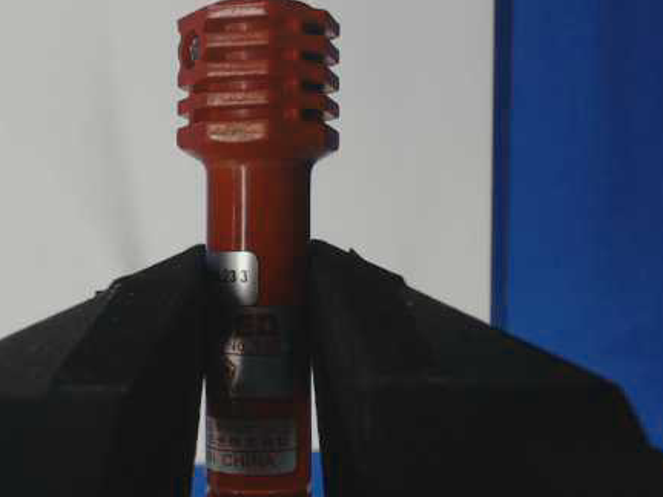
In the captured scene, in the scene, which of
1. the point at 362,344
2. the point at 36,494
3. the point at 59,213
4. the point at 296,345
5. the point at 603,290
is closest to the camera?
the point at 36,494

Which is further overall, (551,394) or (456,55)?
(456,55)

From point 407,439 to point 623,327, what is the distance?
349 mm

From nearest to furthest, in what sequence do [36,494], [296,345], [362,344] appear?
[36,494] → [362,344] → [296,345]

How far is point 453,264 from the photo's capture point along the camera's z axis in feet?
1.266

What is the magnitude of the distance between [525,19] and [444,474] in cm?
30.7

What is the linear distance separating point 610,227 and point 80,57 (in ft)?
0.691

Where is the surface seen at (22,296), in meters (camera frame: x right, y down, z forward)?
(-0.113, 0.018, 0.358)

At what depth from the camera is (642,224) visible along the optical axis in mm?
398

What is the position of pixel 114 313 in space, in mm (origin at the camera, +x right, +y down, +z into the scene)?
(-24, 7, 111)

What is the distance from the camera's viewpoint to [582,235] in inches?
15.52

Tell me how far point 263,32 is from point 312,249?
0.034m

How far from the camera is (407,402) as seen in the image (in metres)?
0.084

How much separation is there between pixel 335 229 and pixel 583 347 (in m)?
0.117

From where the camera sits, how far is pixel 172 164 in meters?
0.352

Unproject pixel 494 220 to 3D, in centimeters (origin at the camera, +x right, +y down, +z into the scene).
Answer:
(6.2, -1.1, 38.6)

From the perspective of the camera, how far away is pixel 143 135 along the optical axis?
1.138ft

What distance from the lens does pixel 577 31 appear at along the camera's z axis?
36.7 cm

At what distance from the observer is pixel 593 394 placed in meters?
0.086

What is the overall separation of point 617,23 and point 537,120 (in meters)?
0.044

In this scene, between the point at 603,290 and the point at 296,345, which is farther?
the point at 603,290

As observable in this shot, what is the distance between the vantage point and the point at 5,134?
0.337 metres

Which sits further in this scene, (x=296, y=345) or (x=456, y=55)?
(x=456, y=55)
